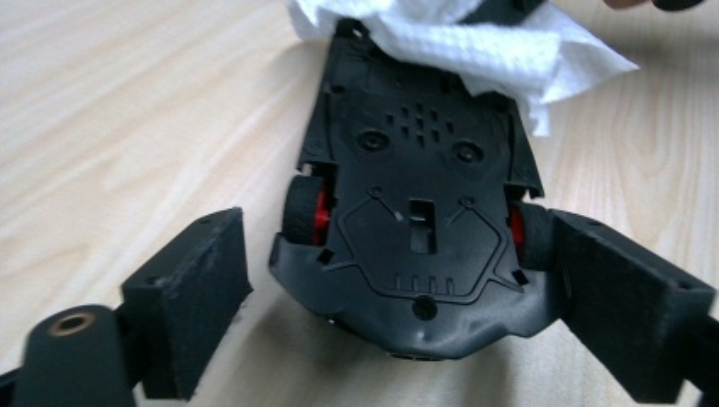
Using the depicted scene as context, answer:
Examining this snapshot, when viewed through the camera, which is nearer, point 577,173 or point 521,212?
point 521,212

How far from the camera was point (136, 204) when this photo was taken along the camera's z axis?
0.129 metres

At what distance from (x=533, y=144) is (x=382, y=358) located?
112mm

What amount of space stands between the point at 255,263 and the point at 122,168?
6.7cm

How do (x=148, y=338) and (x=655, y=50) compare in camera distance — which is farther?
(x=655, y=50)

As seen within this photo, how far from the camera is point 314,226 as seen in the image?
0.268ft

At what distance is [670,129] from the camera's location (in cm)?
17.1

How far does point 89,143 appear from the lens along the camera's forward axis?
0.143 meters

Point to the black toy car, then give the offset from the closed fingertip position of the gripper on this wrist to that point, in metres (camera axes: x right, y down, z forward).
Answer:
[416,211], offset (0.004, -0.006, -0.027)

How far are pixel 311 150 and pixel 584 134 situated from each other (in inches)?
5.41

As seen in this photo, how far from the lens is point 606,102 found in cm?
18.1

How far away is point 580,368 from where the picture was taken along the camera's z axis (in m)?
0.106

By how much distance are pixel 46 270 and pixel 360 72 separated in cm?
11.3

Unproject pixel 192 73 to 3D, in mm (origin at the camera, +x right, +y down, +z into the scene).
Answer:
(-78, -61, 172)

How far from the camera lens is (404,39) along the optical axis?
103 millimetres

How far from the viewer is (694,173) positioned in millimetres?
156

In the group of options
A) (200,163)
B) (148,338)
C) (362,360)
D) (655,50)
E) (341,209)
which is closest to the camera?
(148,338)

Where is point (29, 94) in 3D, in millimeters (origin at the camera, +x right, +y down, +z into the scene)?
(-141, -47, 157)
